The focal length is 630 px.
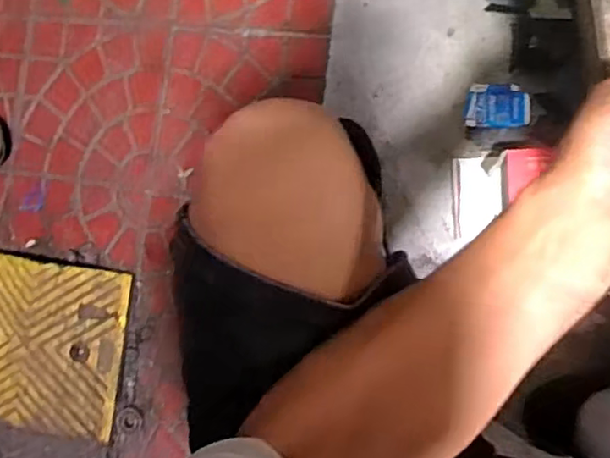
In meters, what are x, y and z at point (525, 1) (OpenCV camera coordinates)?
(0.288, -0.296, 0.792)

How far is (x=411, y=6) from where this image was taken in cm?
84.0

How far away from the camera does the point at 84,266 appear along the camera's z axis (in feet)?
3.171

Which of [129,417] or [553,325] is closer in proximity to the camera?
[553,325]

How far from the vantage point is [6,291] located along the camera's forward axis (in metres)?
0.987

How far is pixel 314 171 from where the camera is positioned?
1.186ft

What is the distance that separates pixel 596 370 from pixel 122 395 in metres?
0.661

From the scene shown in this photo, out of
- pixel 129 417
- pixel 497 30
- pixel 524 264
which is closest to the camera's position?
pixel 524 264

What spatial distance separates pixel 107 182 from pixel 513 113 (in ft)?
1.981

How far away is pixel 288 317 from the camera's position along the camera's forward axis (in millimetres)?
376

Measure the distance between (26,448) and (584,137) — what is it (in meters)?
0.929

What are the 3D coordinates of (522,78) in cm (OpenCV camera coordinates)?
(28.6, -19.8, 80.6)

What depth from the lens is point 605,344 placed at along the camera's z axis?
0.816m

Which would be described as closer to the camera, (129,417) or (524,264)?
(524,264)

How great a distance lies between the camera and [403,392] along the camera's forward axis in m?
0.348

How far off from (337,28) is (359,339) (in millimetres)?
590

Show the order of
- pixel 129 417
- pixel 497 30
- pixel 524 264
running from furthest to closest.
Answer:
pixel 129 417 → pixel 497 30 → pixel 524 264

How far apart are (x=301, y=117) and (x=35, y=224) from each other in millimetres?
764

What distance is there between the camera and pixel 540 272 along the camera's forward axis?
13.69 inches

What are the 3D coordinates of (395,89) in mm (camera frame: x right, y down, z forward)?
(124, -191, 843)

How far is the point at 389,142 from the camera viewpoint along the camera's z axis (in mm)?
846

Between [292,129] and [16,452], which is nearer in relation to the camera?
[292,129]

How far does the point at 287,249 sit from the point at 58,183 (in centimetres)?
72.8
